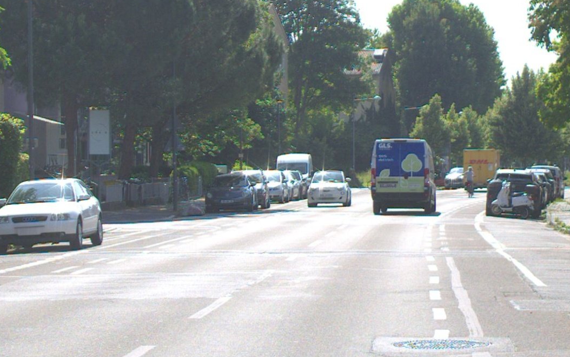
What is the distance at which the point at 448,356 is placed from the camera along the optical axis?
48.9ft

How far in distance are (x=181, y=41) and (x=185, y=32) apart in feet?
1.93

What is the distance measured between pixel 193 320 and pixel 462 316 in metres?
2.81

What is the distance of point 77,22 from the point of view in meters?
63.9

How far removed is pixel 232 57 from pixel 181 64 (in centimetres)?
655

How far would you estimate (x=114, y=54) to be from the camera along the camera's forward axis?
6419 centimetres

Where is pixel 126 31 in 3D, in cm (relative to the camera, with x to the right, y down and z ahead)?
(-557, -512, 6515)

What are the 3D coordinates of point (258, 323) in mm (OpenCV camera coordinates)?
(-259, 1388, 17920)

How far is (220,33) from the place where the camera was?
7042 centimetres

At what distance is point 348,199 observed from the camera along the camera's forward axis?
78.1 metres

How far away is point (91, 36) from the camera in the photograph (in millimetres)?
63751

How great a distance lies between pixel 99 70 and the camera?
6371 centimetres

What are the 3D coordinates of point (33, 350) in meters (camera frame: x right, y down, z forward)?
(-2.09, 1.42, 15.39)

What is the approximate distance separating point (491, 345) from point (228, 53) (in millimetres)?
56746

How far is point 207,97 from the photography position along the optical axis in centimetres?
6700

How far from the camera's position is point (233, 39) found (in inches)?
2780
